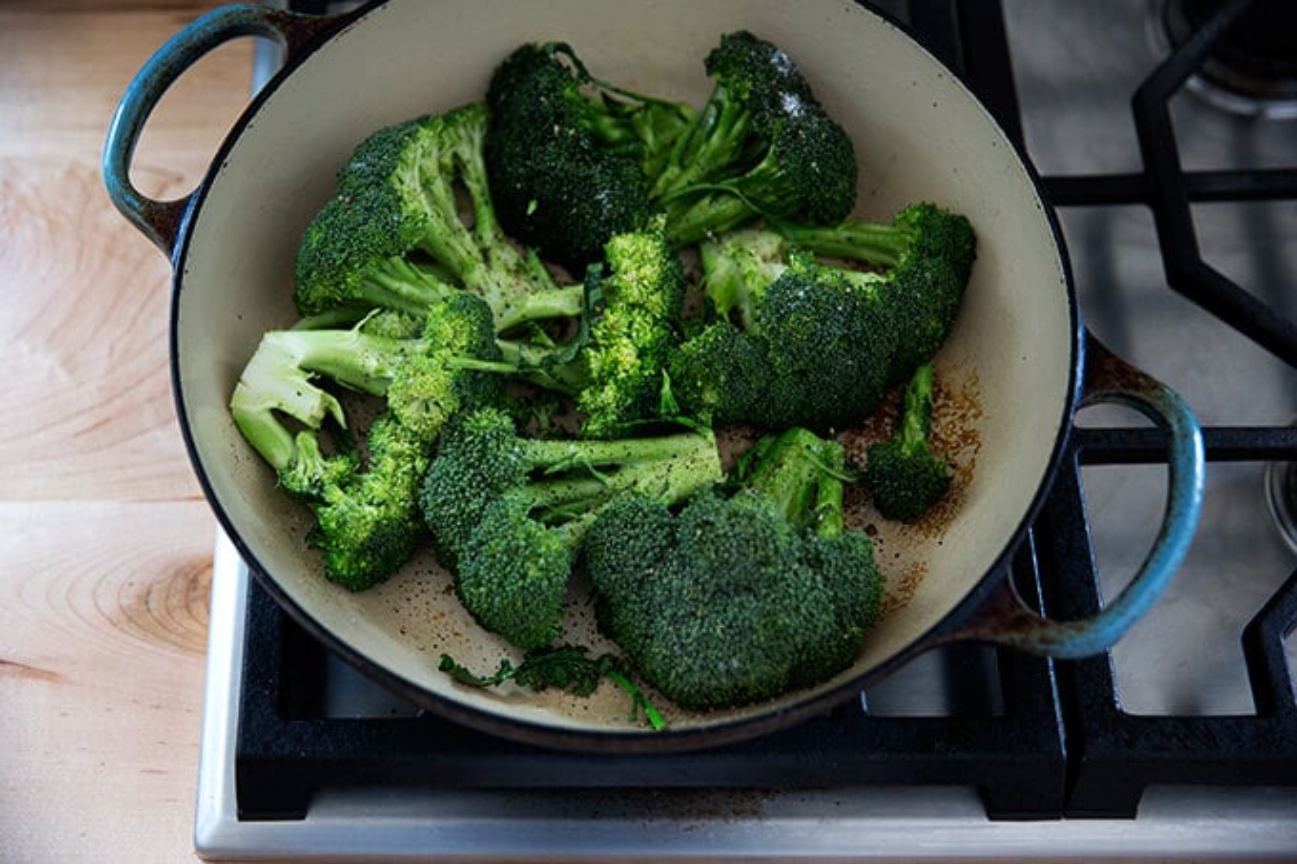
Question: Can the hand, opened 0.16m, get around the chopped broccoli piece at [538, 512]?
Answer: yes

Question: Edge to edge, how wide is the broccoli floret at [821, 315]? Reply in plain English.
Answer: Looks like 0.075m.

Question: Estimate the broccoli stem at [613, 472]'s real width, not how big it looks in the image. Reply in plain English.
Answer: 0.019m, roughly.

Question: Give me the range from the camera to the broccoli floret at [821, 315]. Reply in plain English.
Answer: The camera is 0.803m from the broccoli floret at [821, 315].

